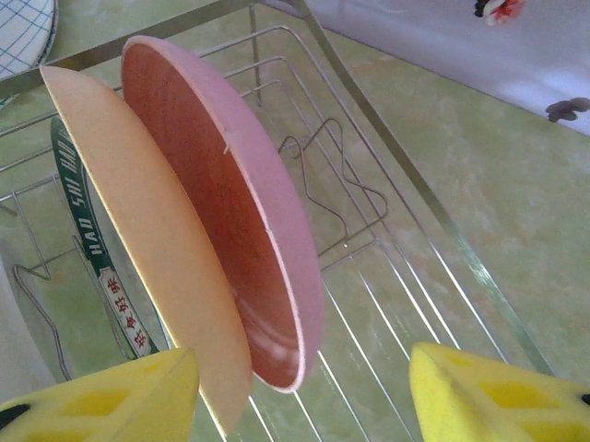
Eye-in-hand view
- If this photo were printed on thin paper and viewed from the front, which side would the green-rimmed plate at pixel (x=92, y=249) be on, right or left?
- left
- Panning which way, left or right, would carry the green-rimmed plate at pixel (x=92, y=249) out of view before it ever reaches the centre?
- right
